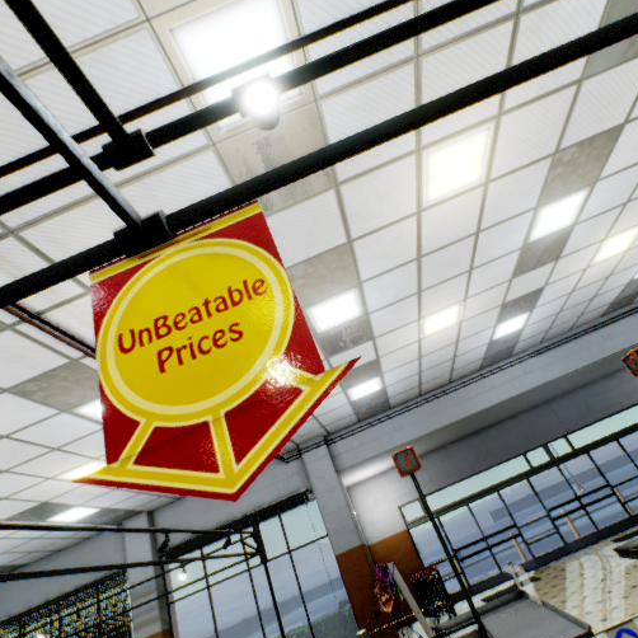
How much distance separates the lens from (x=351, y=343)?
700 centimetres

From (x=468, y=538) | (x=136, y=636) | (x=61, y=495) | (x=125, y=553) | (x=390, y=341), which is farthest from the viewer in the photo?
(x=468, y=538)

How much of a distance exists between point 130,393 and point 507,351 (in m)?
10.8

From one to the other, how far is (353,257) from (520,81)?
3876mm

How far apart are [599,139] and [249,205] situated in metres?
5.40

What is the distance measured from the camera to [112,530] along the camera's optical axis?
16.6 ft

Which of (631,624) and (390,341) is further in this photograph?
(390,341)

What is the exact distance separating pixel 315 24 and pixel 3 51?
1915 mm

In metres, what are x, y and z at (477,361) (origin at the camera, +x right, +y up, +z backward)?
(4.06, -1.10, -10.19)

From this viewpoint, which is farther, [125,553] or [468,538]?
[468,538]

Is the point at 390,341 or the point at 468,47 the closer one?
the point at 468,47

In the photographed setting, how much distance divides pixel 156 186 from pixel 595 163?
17.4ft

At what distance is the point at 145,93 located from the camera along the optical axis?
292cm

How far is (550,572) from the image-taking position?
9.71 metres

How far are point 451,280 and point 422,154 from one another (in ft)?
8.86

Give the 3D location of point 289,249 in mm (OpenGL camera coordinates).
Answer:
(-326, 766, -4619)

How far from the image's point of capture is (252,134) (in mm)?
3401

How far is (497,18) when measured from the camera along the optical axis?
330cm

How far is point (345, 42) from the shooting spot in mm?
3073

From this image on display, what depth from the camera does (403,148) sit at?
13.2 feet

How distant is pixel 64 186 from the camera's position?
150 cm

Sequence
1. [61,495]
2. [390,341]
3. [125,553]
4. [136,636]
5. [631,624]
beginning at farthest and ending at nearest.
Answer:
[125,553] > [136,636] > [61,495] > [390,341] > [631,624]

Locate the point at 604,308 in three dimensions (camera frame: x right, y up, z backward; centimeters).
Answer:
(738, 27, -1023)
